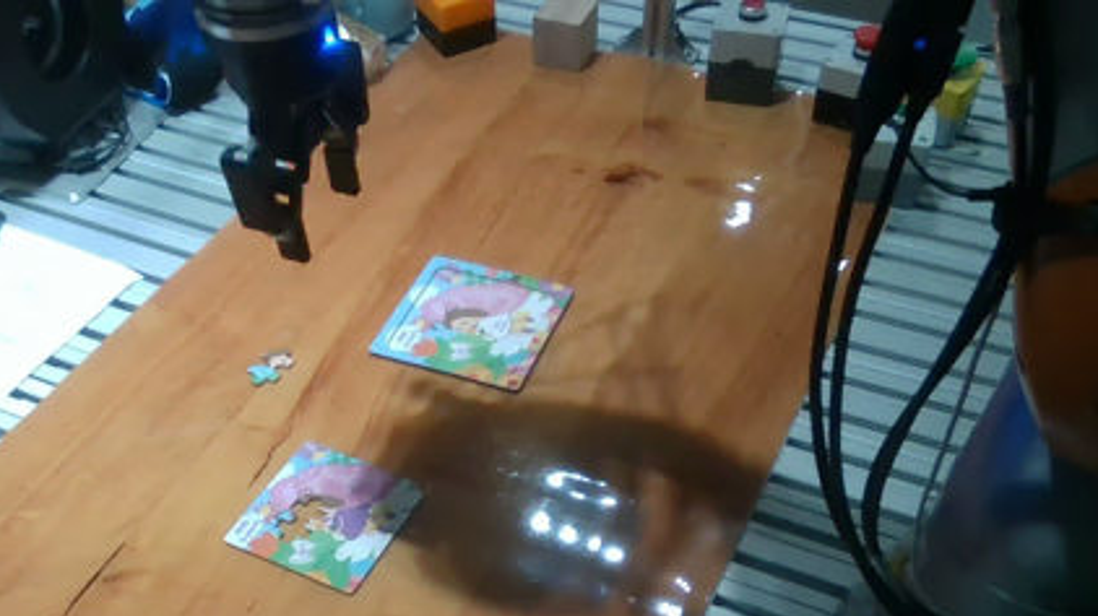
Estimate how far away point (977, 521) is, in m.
0.678
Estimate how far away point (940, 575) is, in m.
0.701
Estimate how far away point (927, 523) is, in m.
0.710
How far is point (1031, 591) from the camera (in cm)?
65.8
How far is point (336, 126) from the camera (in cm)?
78.8
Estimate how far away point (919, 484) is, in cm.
73.1
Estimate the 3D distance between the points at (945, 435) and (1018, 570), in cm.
9.9
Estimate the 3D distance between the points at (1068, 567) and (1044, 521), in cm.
2.8
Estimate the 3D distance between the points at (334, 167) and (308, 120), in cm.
9.6
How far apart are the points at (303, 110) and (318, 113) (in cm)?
1.9
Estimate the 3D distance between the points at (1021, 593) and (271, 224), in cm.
49.5
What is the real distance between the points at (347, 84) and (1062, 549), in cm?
53.0
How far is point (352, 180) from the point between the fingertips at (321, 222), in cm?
3.8
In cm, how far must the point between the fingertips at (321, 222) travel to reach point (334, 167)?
4.1
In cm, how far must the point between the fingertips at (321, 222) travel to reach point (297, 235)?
4.9
